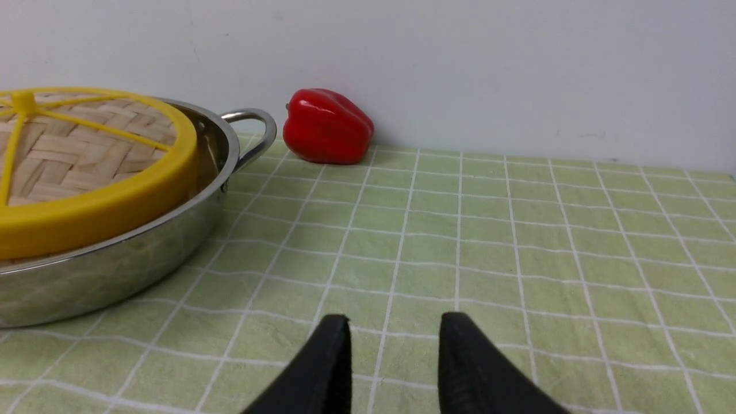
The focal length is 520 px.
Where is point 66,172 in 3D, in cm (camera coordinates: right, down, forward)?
(-19.6, -2.7, 32.9)

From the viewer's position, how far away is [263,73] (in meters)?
0.557

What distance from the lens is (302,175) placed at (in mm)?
530

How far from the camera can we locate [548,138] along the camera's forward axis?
1.805ft

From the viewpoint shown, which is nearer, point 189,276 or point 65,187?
point 65,187

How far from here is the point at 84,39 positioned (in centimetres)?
56.7

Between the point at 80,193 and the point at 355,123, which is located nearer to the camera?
the point at 80,193

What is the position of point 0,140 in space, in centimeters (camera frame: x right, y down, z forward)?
(-24.4, -4.9, 33.7)

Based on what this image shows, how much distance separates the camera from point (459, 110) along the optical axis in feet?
1.794

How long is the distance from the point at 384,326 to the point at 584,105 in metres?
0.322

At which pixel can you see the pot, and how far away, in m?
(115, 269), 0.328 m

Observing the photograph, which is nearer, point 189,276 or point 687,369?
point 687,369

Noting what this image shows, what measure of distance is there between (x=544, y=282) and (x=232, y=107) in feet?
1.283

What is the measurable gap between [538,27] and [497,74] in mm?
56

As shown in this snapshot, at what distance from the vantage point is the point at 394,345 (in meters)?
0.337

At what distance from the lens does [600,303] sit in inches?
14.66

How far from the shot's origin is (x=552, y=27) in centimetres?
48.0

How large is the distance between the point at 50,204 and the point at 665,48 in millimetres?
503
